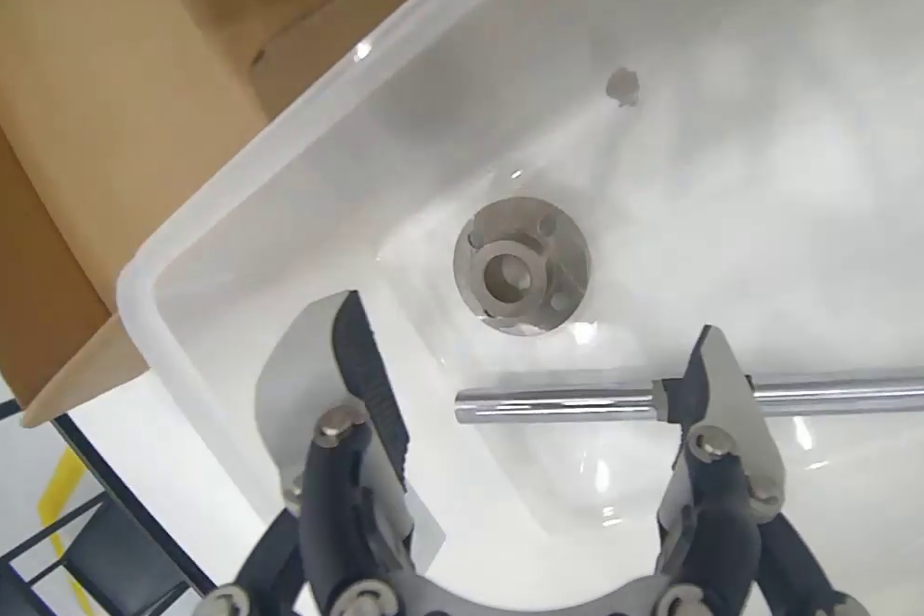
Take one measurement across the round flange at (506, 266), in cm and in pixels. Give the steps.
True size ≈ 5.2 cm
Edge pixels: (453, 266), (589, 266)
Apparent size = 589 - 453 = 136 px
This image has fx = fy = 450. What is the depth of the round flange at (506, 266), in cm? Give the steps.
Distance = focal length * true size / apparent size = 450 * 5.2 / 136 = 17.2 cm
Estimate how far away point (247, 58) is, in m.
0.185
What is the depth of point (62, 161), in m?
0.233
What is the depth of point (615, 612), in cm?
6.3
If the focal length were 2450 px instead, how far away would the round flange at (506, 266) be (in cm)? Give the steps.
Distance = focal length * true size / apparent size = 2450 * 5.2 / 136 = 93.7 cm
